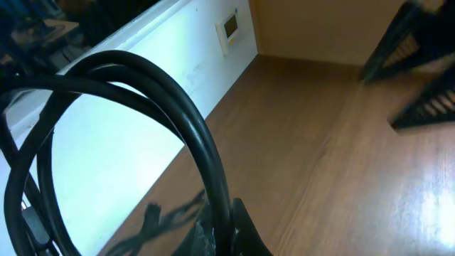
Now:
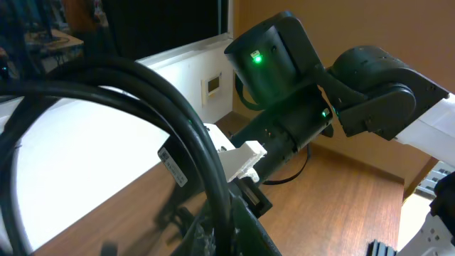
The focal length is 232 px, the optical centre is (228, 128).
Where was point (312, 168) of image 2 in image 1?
[375, 97]
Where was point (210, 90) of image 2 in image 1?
[228, 35]
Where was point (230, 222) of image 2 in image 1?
on the gripper
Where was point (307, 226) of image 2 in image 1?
[388, 168]
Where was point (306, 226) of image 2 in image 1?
[387, 168]
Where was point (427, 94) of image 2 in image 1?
moved
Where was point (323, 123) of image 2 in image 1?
moved
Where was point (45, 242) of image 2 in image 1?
[108, 240]
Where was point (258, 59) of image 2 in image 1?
moved
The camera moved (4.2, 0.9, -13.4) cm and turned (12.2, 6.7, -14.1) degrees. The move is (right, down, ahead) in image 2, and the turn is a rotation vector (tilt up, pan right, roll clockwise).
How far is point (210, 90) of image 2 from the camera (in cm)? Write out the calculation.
Same point in image 1: (228, 35)
Lens distortion: small
Corrected for the turn = (228, 35) rotated by (-12.2, -6.7, 14.1) degrees = (217, 87)
Parallax in x = 217 - 210 = 7 px, too small to triangulate
Estimated depth: about 102.0 cm
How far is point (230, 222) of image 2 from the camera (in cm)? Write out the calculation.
Same point in image 1: it moves with the camera, so can't triangulate
Estimated depth: about 7.7 cm
